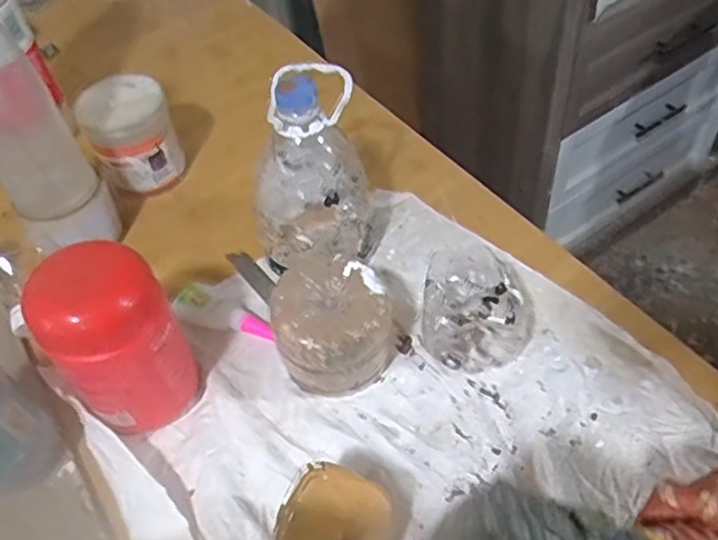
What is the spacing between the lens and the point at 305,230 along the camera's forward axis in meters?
0.530

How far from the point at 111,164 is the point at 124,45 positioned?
0.999 ft

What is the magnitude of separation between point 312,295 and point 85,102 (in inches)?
12.98

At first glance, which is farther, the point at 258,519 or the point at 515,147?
the point at 515,147

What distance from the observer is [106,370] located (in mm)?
427

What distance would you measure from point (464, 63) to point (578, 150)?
287mm

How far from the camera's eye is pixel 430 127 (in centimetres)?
151.3

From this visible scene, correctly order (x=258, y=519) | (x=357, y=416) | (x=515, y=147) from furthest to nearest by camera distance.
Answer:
1. (x=515, y=147)
2. (x=357, y=416)
3. (x=258, y=519)

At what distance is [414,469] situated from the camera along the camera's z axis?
1.502 ft

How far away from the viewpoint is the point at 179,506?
17.43 inches

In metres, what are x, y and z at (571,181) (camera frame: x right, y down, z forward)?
(0.444, -0.185, 1.381)

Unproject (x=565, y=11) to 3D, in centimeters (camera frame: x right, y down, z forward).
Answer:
(32.9, -41.1, 105.4)

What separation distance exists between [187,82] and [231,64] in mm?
59

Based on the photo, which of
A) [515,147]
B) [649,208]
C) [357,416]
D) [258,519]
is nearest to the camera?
[258,519]

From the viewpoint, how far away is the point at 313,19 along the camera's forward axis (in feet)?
4.257

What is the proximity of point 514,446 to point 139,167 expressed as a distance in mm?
426

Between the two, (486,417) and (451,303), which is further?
(451,303)

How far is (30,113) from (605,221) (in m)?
1.325

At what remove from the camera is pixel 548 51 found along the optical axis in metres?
1.114

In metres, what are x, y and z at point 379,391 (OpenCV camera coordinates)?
(0.015, 0.093, 0.506)

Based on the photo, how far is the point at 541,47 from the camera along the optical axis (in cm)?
112.5

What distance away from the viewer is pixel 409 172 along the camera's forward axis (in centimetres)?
65.7

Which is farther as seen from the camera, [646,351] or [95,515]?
[646,351]
